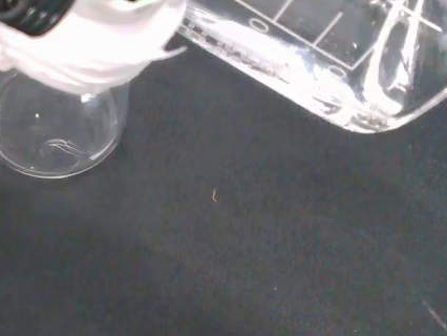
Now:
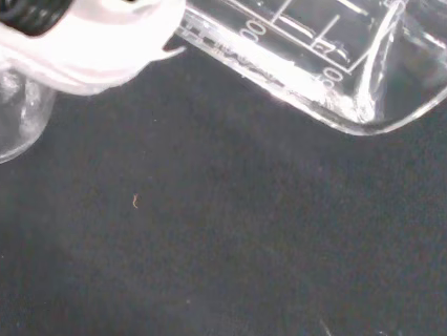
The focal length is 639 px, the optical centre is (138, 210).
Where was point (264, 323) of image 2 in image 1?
[360, 307]
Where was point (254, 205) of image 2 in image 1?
[338, 189]
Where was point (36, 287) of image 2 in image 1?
[122, 281]
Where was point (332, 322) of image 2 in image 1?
[436, 302]
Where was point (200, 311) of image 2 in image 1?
[289, 297]
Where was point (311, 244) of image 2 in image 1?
[405, 223]
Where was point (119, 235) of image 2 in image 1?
[199, 228]
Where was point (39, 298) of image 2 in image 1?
[126, 292]
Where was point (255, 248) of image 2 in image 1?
[343, 231]
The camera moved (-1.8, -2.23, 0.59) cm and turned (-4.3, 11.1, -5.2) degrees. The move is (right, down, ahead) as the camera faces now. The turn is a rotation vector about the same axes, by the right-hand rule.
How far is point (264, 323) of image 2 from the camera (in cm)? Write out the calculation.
Match in image 1: (360, 307)
Lens distortion: small
Corrected for the turn = (360, 307) rotated by (4.3, -11.1, 5.2) degrees = (220, 268)
Shift in y = 268 − 323 = -55 px
Pixels from centre = 268 − 210 = 58 px
Depth = (focal length × move down − pixels from centre × move ahead) ÷ shift = (639 × (-2.23) − 58 × 0.59) ÷ (-55) = (-1424.97 − 34.22) ÷ (-55) = -1459.19 ÷ (-55) = 26.5 cm
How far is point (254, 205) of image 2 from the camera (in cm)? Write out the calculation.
Match in image 1: (338, 189)
Lens distortion: small
Corrected for the turn = (338, 189) rotated by (4.3, -11.1, 5.2) degrees = (212, 155)
Shift in y = 155 − 205 = -50 px
Pixels from centre = 155 − 210 = -55 px
Depth = (focal length × move down − pixels from centre × move ahead) ÷ shift = (639 × (-2.23) − (-55) × 0.59) ÷ (-50) = (-1424.97 − (-32.45)) ÷ (-50) = -1392.52 ÷ (-50) = 27.9 cm
